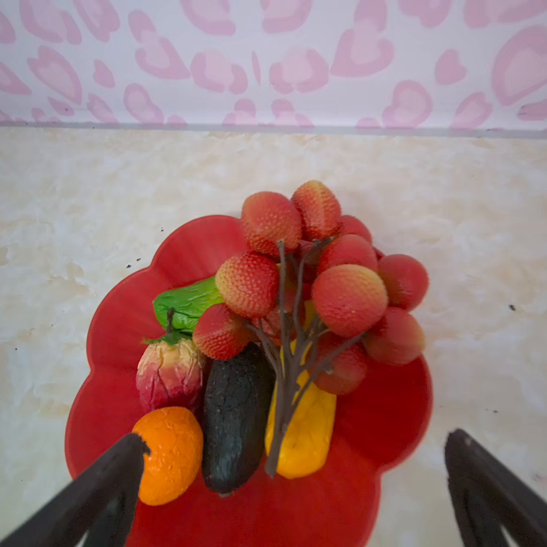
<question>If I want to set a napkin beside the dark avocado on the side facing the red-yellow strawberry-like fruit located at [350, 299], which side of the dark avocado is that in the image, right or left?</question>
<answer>right</answer>
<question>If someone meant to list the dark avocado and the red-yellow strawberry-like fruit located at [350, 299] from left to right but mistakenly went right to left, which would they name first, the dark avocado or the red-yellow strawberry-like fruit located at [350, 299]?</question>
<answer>the red-yellow strawberry-like fruit</answer>
